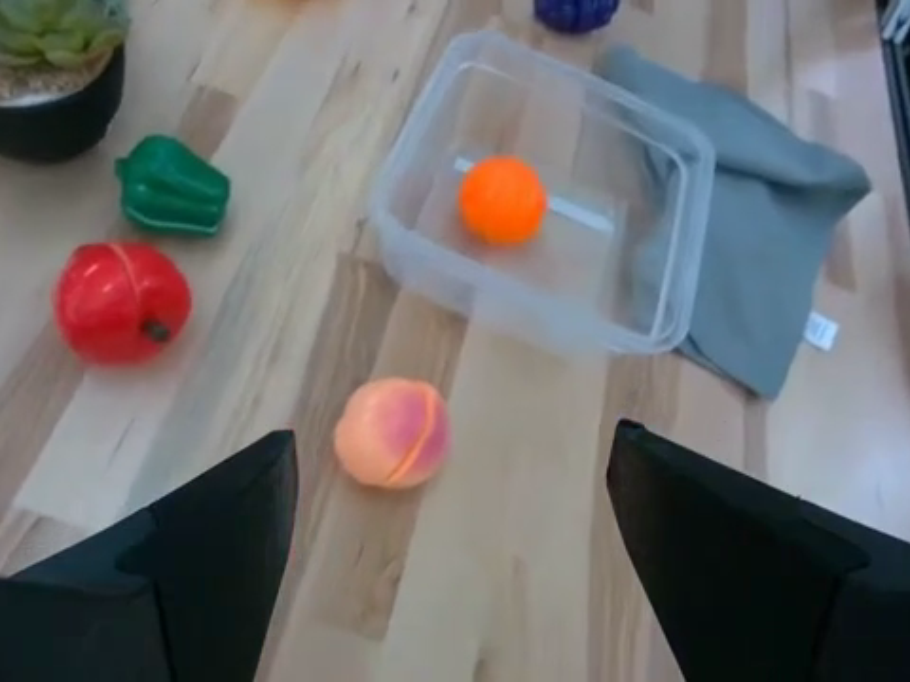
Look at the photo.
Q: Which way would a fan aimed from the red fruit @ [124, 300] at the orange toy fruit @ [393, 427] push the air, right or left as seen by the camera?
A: right
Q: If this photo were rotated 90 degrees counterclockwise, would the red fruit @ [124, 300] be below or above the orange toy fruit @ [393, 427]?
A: below
